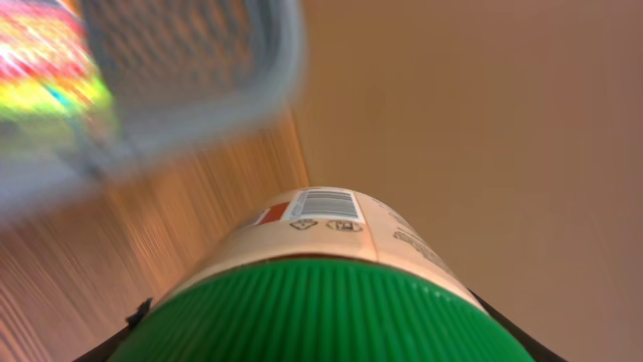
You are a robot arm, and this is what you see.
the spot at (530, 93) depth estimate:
17.0 inches
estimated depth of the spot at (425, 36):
18.7 inches
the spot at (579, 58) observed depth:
15.3 inches
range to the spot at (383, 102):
22.0 inches
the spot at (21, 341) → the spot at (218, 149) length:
12.9 inches
